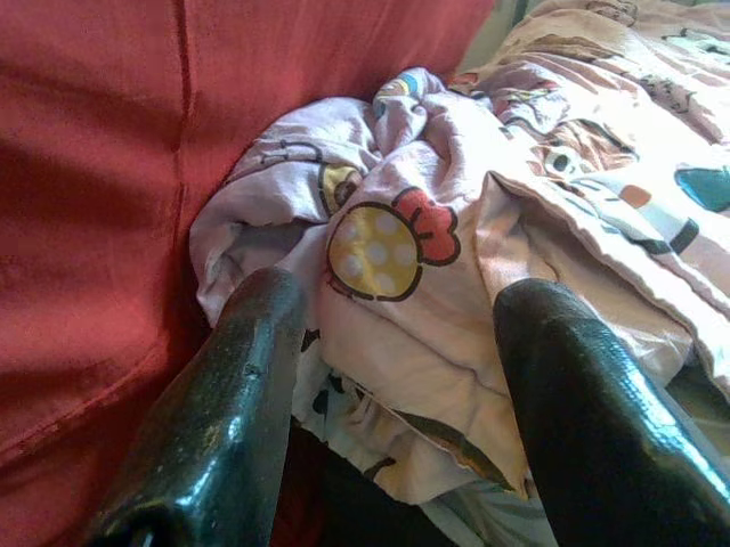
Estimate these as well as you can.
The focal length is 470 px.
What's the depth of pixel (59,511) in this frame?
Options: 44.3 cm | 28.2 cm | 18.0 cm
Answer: 28.2 cm
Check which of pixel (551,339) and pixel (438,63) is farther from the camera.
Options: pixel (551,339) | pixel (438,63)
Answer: pixel (438,63)
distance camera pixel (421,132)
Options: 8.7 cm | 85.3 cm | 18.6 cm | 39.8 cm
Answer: 39.8 cm
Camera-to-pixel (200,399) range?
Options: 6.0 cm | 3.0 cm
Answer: 6.0 cm
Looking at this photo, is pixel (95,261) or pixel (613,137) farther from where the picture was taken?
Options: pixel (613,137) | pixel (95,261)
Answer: pixel (613,137)
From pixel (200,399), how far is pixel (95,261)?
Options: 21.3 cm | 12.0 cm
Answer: 21.3 cm
